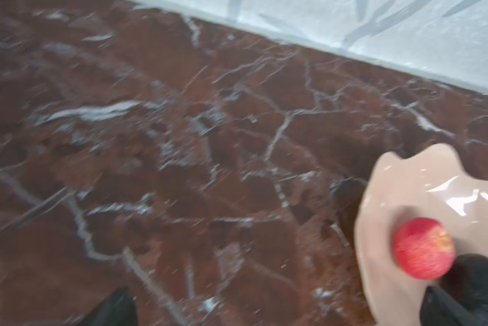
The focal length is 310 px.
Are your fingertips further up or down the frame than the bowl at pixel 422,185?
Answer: down
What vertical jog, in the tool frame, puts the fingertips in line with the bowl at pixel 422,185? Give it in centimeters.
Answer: down by 13.8 cm
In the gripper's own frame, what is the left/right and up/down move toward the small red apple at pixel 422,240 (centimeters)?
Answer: right by 15.3 cm / down by 15.0 cm
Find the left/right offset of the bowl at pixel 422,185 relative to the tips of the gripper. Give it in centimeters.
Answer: right by 18.2 cm
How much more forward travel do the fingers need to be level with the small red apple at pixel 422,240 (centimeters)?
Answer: 17.2 cm
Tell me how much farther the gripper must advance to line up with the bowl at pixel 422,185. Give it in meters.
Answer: 0.244 m
